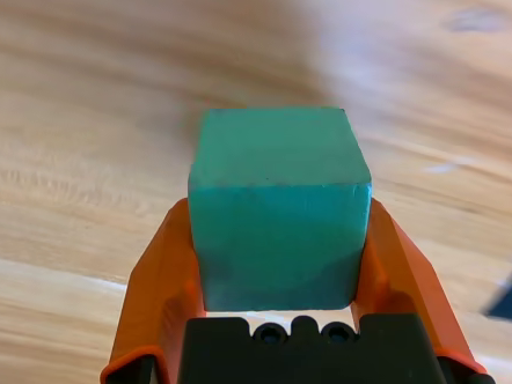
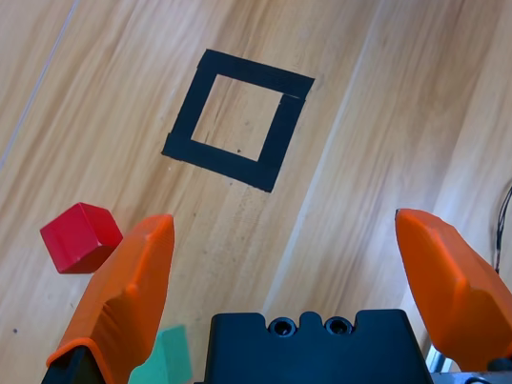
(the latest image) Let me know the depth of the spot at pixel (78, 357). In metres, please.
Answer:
Its depth is about 0.076 metres.
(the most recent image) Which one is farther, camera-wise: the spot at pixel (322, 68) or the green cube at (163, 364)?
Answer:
The farther one is the spot at pixel (322, 68).
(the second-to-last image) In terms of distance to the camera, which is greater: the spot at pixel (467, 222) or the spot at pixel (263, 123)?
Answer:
Probably the spot at pixel (467, 222).
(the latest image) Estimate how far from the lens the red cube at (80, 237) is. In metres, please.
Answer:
About 0.281 metres from the camera.
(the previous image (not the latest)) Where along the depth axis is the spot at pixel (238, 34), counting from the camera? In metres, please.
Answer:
It's about 0.146 metres away.
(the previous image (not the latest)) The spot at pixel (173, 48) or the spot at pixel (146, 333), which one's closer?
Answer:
The spot at pixel (146, 333), I think.
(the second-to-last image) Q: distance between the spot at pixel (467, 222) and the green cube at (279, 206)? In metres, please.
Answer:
I get 0.120 metres.
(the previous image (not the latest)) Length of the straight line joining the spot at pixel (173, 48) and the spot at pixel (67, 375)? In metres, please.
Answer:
I get 0.182 metres.
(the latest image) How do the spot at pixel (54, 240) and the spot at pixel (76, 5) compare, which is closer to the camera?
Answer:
The spot at pixel (54, 240) is the nearer one.
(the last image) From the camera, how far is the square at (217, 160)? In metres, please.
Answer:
Roughly 0.314 metres from the viewpoint.
